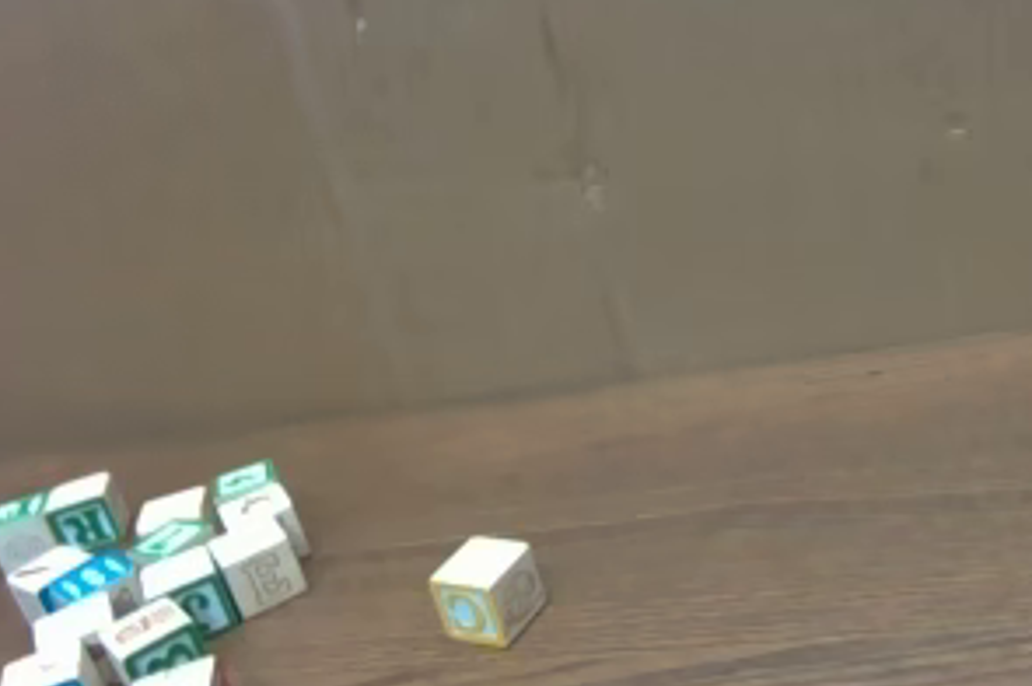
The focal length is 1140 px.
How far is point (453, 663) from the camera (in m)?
0.440
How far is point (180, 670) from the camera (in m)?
0.420
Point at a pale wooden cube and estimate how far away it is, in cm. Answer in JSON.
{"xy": [488, 586], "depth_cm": 43.2}
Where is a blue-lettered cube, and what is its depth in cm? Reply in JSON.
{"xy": [50, 684], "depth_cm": 43.0}
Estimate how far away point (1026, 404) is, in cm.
53.3
